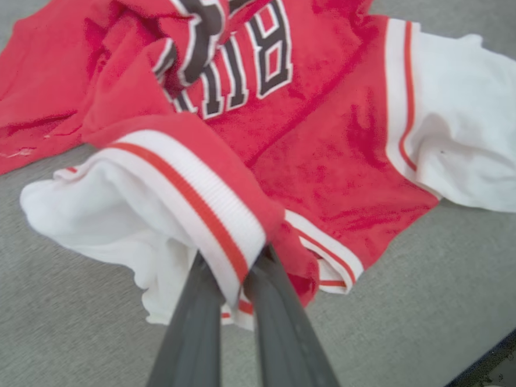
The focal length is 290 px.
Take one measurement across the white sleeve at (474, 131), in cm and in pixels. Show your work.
Real span ≈ 10.5 cm
Opposite edges: (470, 206), (480, 36)
Apparent span = √((480 − 470)² + (206 − 36)²) = 170 px
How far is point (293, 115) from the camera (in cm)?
18.1
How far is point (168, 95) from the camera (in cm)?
15.2
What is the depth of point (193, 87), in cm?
15.3
